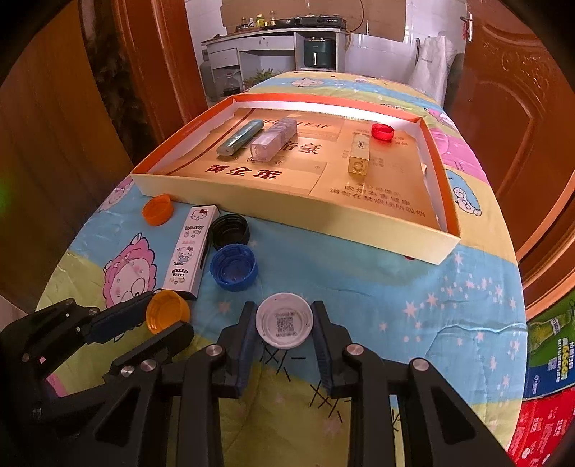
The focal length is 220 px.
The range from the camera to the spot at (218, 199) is 0.167 m.
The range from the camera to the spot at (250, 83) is 1.528 m.
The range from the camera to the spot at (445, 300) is 0.121 m.
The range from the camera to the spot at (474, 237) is 0.147 m.
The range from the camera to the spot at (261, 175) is 0.185 m.
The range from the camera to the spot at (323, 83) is 0.421 m.
